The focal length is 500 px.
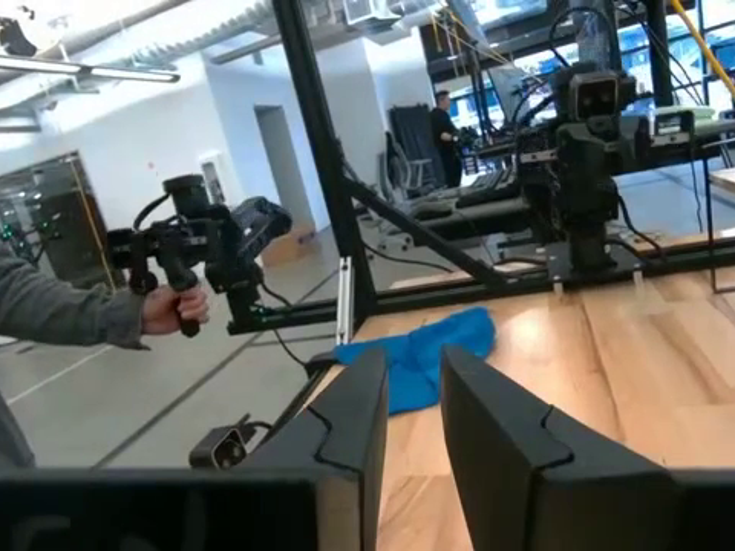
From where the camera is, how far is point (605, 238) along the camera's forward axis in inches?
28.57

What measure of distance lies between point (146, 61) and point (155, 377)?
11.432ft

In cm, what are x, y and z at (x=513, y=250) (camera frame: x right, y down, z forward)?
(28.3, -4.8, 96.1)

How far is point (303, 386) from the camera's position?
2.139 ft

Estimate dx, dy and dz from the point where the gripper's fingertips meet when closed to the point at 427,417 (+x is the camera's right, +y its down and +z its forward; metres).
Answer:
(0.049, 0.123, 0.389)

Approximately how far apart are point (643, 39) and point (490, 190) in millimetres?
595

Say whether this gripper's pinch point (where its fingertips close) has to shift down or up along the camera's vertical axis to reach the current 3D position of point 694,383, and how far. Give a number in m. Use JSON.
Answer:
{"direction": "down", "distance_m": 0.078}

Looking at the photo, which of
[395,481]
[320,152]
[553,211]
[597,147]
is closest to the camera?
[395,481]

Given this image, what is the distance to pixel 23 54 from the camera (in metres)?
4.392

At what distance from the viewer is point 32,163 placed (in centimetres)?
497.6

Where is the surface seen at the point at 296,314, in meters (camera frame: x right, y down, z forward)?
(-0.132, 0.073, 0.933)

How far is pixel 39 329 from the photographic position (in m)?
0.625

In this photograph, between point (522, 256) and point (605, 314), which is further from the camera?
point (522, 256)

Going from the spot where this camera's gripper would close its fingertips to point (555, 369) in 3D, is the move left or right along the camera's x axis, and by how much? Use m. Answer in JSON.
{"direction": "right", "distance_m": 0.186}

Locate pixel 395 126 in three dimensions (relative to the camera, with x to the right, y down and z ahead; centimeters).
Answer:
(27.9, -146.1, 490.4)

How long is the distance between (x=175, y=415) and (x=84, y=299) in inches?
83.23

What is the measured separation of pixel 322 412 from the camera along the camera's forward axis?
0.074m

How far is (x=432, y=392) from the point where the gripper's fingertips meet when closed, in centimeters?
44.3

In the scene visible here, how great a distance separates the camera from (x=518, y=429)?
6.8cm

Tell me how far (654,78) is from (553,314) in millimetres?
1054

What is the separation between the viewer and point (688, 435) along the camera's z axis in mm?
381

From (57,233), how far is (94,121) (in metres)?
1.190

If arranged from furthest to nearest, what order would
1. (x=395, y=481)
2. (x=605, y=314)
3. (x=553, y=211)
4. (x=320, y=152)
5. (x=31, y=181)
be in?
(x=31, y=181)
(x=320, y=152)
(x=553, y=211)
(x=605, y=314)
(x=395, y=481)

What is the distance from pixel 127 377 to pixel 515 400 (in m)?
3.657

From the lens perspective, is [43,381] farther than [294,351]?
Yes

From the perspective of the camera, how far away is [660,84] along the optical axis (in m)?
1.353

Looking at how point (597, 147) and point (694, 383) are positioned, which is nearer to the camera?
point (694, 383)
